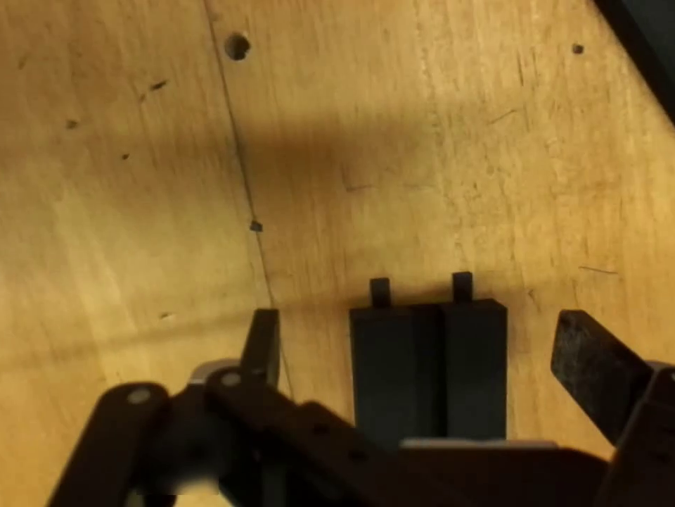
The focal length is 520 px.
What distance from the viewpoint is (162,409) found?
0.10 m

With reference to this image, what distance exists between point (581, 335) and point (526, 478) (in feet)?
0.23

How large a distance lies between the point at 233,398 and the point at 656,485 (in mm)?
75

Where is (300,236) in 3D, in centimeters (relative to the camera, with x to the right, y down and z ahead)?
(-1.5, -0.7, 21.4)

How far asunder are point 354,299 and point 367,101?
0.269 feet

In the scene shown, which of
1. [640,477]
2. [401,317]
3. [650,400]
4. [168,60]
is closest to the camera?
[640,477]

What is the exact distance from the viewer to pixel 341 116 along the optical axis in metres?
0.20

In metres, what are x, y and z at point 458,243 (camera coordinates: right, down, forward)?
(0.051, -0.004, 0.220)

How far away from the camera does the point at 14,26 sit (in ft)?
0.62

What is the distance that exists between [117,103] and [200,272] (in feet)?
0.24

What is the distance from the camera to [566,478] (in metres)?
0.09

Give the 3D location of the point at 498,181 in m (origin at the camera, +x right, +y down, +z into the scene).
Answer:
(0.066, -0.030, 0.216)

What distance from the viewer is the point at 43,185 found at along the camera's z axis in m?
0.20

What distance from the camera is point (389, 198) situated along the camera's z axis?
21.4 centimetres

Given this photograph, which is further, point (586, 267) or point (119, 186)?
point (586, 267)

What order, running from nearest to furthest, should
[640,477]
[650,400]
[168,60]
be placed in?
1. [640,477]
2. [650,400]
3. [168,60]

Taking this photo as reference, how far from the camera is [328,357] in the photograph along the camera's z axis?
0.741 feet

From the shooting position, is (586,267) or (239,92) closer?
(239,92)

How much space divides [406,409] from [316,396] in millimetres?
40

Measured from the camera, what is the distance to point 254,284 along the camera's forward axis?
0.22 metres

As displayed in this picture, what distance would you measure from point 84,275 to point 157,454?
13.4cm

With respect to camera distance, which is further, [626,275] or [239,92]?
[626,275]

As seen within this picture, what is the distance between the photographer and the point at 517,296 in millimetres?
228
